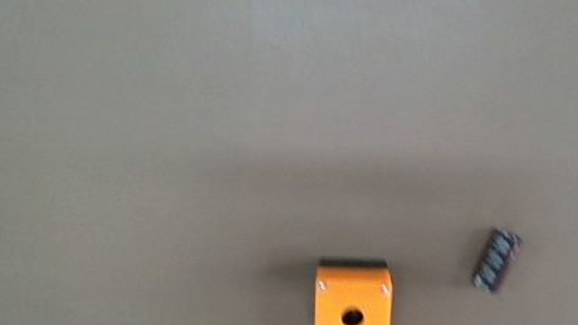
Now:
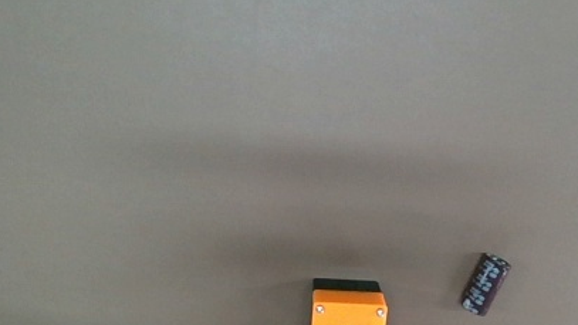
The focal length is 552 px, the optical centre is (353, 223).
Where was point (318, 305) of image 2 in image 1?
[321, 282]
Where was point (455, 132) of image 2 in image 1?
[457, 104]
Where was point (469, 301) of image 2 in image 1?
[480, 278]
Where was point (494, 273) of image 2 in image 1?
[505, 248]
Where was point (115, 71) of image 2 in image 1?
[116, 57]
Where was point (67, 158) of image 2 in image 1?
[74, 145]
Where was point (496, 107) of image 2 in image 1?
[498, 75]
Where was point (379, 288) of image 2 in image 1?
[386, 265]
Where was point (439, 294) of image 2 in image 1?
[449, 272]
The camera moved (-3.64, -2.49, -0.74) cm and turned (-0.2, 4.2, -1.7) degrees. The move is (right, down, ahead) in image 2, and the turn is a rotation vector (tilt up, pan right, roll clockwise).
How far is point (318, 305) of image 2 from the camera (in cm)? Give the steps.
Same point in image 1: (321, 282)
Lens distortion: small
Without the rotation = (321, 282) rotated by (0.2, -4.2, 1.7) degrees = (278, 279)
Shift in x = 278 − 318 = -40 px
Pixels from centre = 278 − 353 = -75 px
Depth = (focal length × move right − pixels from centre × move ahead) ÷ shift = (552 × (-3.64) − (-75) × (-0.74)) ÷ (-40) = (-2009.28 − 55.5) ÷ (-40) = -2064.78 ÷ (-40) = 51.6 cm
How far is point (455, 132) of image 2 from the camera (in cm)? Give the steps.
Same point in image 1: (457, 104)
Lens distortion: small
Without the rotation = (457, 104) rotated by (0.2, -4.2, 1.7) degrees = (419, 106)
Shift in x = 419 − 455 = -36 px
Pixels from centre = 419 − 353 = 66 px
Depth = (focal length × move right − pixels from centre × move ahead) ÷ shift = (552 × (-3.64) − 66 × (-0.74)) ÷ (-36) = (-2009.28 − (-48.84)) ÷ (-36) = -1960.44 ÷ (-36) = 54.5 cm
